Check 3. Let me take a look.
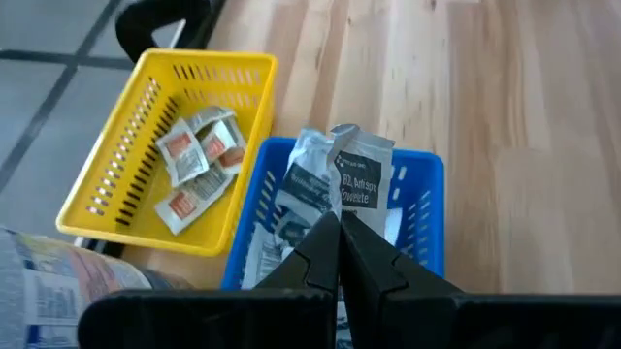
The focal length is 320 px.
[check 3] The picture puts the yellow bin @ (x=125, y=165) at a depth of 236 mm.
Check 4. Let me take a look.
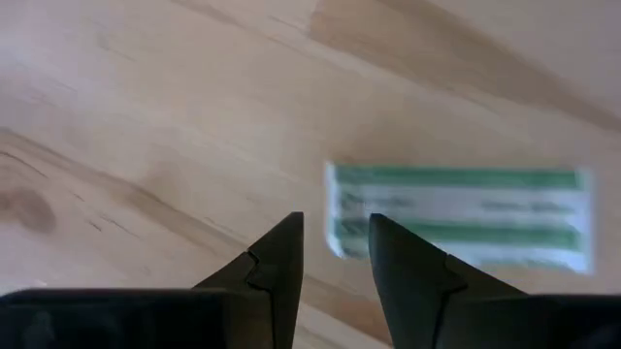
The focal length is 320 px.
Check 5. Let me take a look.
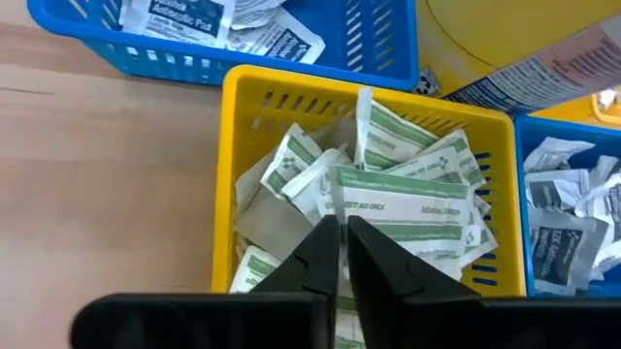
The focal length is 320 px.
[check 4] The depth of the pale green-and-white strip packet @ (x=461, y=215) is 111 mm.
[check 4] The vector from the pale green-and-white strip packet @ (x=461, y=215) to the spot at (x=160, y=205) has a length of 118 mm.
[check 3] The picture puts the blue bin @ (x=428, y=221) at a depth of 179 mm.
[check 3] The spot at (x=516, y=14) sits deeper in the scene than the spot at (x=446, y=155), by 58 mm.
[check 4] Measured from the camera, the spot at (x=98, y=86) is 133 mm away.
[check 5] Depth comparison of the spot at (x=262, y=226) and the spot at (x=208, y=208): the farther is the spot at (x=208, y=208).
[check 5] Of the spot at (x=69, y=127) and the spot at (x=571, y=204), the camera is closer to the spot at (x=69, y=127).
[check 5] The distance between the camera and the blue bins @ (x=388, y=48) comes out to 164 mm.
